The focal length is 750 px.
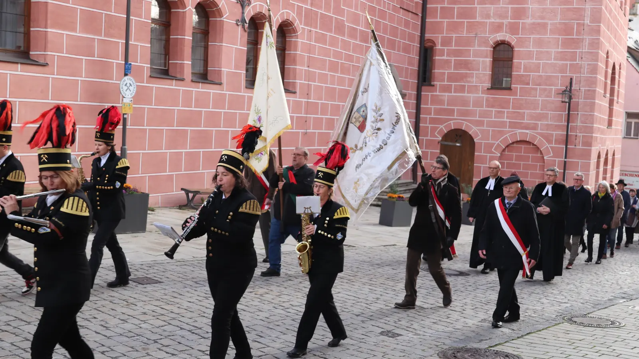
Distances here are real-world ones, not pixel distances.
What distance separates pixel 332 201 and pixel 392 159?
3.19 meters

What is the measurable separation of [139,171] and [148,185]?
431 millimetres

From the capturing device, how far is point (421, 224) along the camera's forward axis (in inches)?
352

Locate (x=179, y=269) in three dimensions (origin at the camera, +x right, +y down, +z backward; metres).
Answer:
(-1.91, 1.23, -10.15)

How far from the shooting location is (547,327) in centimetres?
842

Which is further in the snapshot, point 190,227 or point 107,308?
point 107,308

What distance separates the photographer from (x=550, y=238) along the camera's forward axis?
11648 mm

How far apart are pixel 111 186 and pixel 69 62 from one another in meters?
6.42

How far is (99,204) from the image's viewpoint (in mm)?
8336

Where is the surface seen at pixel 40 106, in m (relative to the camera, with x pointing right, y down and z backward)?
(-5.02, -1.31, -13.42)

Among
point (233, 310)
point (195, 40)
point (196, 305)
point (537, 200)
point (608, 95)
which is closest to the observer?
point (233, 310)

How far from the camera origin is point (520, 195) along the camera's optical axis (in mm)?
8797

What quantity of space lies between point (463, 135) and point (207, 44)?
40.7 feet

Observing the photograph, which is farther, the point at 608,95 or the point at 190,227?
the point at 608,95

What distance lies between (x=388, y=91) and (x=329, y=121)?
12520 millimetres

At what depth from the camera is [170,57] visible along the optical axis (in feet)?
54.8

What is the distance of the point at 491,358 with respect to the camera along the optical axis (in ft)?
22.7

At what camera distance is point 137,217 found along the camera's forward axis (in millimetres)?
12852

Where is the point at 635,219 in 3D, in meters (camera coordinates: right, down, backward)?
(8.19, 1.03, -19.36)

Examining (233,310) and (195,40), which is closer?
(233,310)

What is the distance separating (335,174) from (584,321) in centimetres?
401

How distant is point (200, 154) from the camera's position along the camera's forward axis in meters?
17.5

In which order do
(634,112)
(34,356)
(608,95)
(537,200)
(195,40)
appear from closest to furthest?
(34,356)
(537,200)
(195,40)
(608,95)
(634,112)
